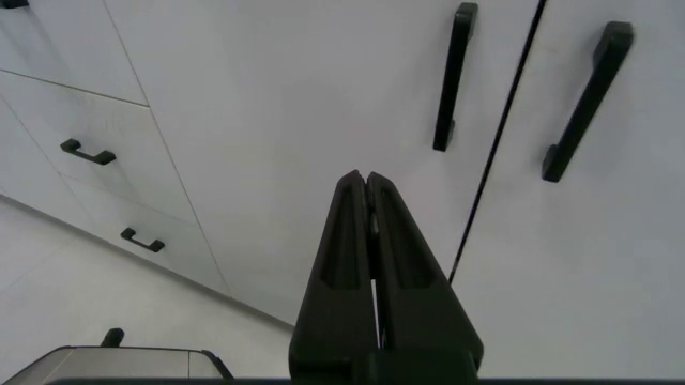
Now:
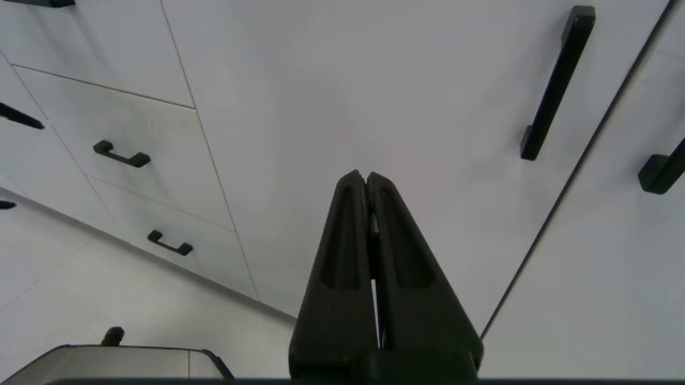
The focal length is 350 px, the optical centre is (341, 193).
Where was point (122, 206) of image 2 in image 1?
[96, 204]
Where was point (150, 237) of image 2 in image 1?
[123, 235]
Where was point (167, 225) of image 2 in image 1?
[138, 222]
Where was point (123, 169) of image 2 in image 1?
[92, 167]
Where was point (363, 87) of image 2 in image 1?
[290, 83]
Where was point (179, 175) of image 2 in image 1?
[142, 172]
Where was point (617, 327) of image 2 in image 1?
[549, 316]
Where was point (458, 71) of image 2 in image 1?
[370, 66]
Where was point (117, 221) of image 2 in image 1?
[93, 219]
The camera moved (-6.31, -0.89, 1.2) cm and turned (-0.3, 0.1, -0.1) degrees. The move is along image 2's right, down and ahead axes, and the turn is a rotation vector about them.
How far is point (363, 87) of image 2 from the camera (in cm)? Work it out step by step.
Same point in image 1: (290, 83)
Lens distortion: small
With the camera's turn undone = (290, 83) rotated by (0.3, -0.1, 0.1) degrees = (289, 81)
Disparity in x = 289 - 363 = -74 px
Pixels from centre = 289 - 341 = -52 px
Depth = (focal length · move right - pixels from centre · move ahead) / disparity = (350 · (-6.31) - (-52) · 1.2) / (-74) = (-2208.5 - (-62.4)) / (-74) = -2146.1 / (-74) = 29.0 cm
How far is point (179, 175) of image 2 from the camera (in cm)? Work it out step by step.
Same point in image 1: (142, 172)
Lens distortion: small
With the camera's turn undone = (142, 172) rotated by (0.3, -0.1, 0.1) degrees = (141, 170)
Disparity in x = 141 - 179 = -38 px
Pixels from centre = 141 - 341 = -200 px
Depth = (focal length · move right - pixels from centre · move ahead) / disparity = (350 · (-6.31) - (-200) · 1.2) / (-38) = (-2208.5 - (-240)) / (-38) = -1968.5 / (-38) = 51.8 cm
